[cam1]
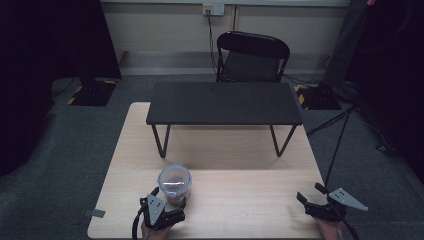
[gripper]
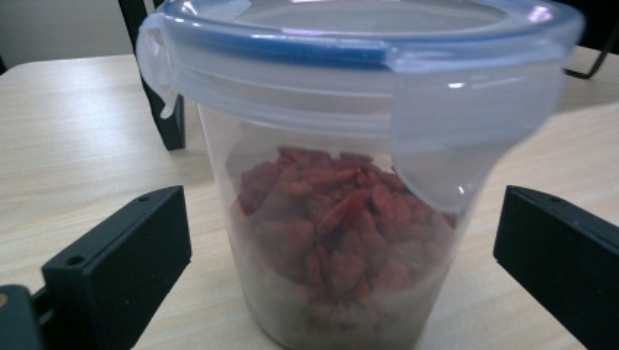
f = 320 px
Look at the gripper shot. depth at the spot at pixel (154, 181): 25.4 centimeters
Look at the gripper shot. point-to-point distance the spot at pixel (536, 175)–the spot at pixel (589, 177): 4.2 centimeters
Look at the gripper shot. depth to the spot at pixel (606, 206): 22.7 centimeters
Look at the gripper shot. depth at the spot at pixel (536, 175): 26.0 centimeters
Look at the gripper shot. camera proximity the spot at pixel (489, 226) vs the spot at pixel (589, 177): the spot at pixel (489, 226)
